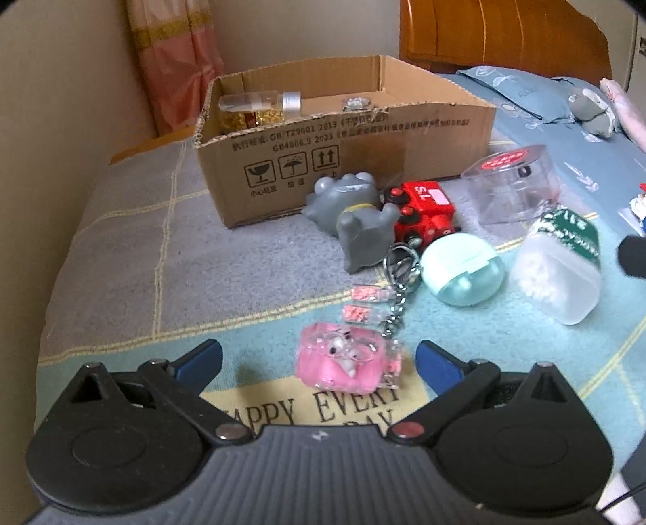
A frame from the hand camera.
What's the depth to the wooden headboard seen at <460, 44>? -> About 82.6cm
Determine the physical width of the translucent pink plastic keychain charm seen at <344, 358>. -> About 3.1cm
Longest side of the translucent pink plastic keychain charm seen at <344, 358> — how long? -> About 4.9cm
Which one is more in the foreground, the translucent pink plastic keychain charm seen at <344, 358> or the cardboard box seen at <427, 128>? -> The translucent pink plastic keychain charm
